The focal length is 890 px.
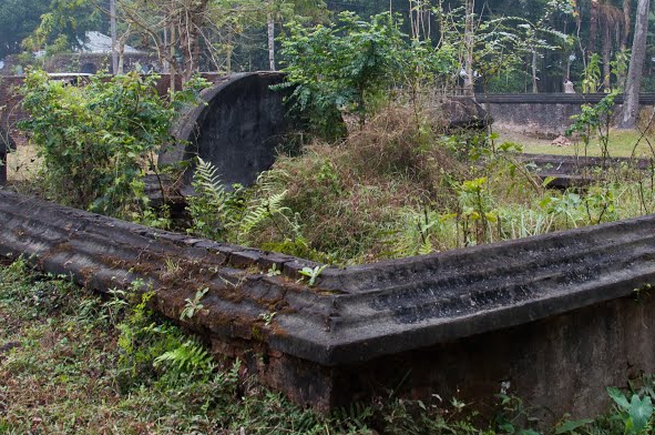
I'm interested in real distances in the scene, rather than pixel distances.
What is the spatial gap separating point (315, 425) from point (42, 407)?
3.23 ft

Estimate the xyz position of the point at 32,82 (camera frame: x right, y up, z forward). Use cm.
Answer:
(-173, 80, 538)

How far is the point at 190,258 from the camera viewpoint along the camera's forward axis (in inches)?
140

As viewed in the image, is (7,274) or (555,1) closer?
(7,274)

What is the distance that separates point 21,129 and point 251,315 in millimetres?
2887

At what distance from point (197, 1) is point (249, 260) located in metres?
15.7

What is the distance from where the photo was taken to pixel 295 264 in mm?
3129

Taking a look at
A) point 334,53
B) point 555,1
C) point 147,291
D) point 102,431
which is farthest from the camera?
point 555,1

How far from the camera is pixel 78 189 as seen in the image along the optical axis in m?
5.17

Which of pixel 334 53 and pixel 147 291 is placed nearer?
pixel 147 291

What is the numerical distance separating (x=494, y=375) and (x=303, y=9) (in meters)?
17.4

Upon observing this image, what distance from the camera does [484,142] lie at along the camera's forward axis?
230 inches

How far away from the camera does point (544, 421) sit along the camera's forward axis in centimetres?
329

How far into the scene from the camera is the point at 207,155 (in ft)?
19.4

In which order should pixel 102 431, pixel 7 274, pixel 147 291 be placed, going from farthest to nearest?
pixel 7 274, pixel 147 291, pixel 102 431

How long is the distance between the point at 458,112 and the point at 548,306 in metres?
3.77

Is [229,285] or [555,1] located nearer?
[229,285]

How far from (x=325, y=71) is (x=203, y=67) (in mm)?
17051

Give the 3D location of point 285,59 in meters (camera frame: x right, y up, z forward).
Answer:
(-0.30, 1.16, 6.51)

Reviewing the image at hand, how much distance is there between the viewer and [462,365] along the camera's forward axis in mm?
3045

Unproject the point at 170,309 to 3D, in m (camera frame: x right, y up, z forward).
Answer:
(-0.58, -0.34, 3.38)

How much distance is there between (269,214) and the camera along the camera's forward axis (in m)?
4.33

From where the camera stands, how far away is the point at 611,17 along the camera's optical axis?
36171 mm
